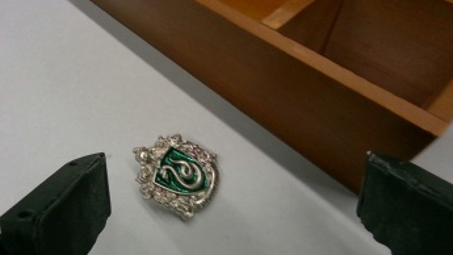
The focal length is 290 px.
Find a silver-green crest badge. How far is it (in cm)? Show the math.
Position in the image: (177, 180)
Endpoints: (134, 151), (212, 193)
Size in pixels = sqrt((212 - 134)^2 + (193 - 151)^2) = 89 px
True size ≈ 3.8 cm
Depth = focal length * true size / size in pixels = 290 * 3.8 / 89 = 12.4 cm
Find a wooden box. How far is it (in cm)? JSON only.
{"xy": [401, 44], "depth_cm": 12.7}
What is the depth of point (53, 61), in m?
0.182
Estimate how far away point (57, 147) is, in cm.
14.6
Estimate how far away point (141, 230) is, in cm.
12.1
